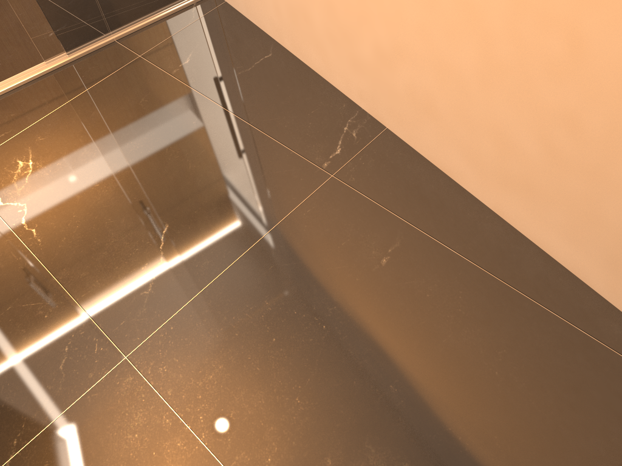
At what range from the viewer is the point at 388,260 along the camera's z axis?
1857 millimetres

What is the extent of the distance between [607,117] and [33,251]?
1.97 meters

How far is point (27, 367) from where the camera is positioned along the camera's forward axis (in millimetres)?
1774

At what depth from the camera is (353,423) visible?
5.07 ft

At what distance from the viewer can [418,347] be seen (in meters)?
1.66

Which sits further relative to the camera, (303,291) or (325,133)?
(325,133)

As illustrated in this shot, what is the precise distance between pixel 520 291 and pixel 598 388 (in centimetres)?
35

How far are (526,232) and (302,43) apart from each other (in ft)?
4.35

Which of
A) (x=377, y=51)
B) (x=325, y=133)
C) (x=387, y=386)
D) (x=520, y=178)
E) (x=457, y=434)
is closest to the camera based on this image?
(x=457, y=434)

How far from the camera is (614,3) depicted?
1.14 m

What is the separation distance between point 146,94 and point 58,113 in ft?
1.39

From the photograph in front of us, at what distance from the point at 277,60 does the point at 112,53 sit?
2.95 ft

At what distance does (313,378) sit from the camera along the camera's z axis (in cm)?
164

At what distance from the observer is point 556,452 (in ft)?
4.72

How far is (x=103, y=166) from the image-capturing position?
7.54ft

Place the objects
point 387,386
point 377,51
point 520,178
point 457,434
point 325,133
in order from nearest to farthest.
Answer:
point 457,434, point 387,386, point 520,178, point 377,51, point 325,133

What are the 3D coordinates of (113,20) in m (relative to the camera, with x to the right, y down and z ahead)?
(-1.03, -1.10, 2.80)

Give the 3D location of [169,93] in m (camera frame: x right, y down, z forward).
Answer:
(-0.67, -0.66, 2.54)

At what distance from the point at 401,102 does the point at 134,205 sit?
3.67 ft

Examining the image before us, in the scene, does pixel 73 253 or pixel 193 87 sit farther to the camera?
pixel 193 87

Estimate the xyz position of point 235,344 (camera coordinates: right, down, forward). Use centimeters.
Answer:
(-24, 36, 174)

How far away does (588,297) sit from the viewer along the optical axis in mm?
1689

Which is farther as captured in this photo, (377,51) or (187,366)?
(377,51)
